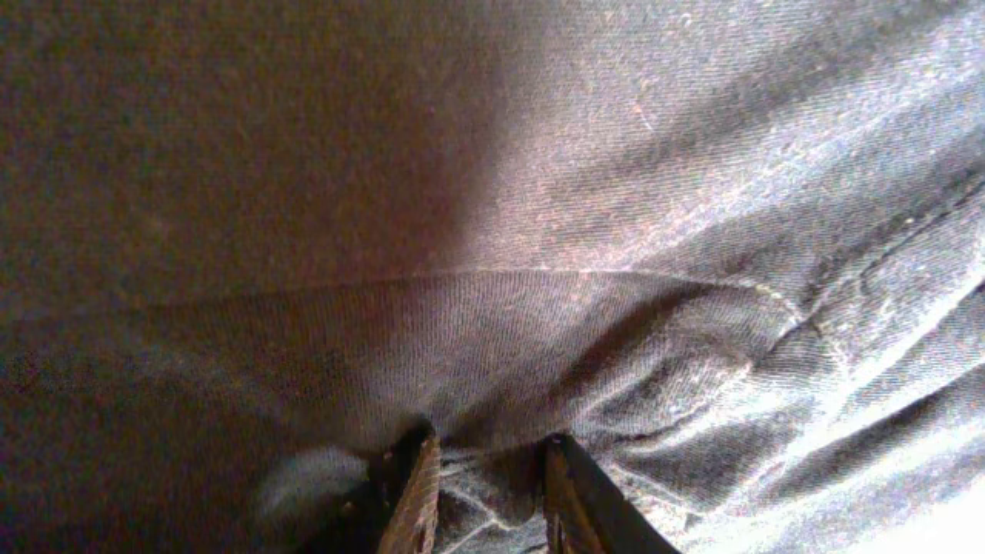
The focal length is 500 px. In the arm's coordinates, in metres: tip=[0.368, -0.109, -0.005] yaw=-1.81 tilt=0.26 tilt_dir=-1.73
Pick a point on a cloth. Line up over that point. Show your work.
Cloth: pixel (517, 220)
Spot straight below the gripper: (489, 454)
Error right in the image ≈ 0.001 m
Error up in the image ≈ 0.049 m
Image right, in the arm's axes = (cos(yaw), sin(yaw)) = (cos(-1.81), sin(-1.81)) = (-0.237, -0.972)
Image up, in the arm's axes = (-sin(yaw), cos(yaw)) = (0.972, -0.237)
Move = error right × image right + error up × image up = 0.001 × (-0.237, -0.972) + 0.049 × (0.972, -0.237) = (0.047, -0.013) m
New position = tip + move = (0.368, -0.109) + (0.047, -0.013) = (0.415, -0.122) m
Length of the move = √(0.047² + (-0.013)²) = 0.049 m
Lined up already (within 0.02 m)? 0.049 ≥ 0.02, so no
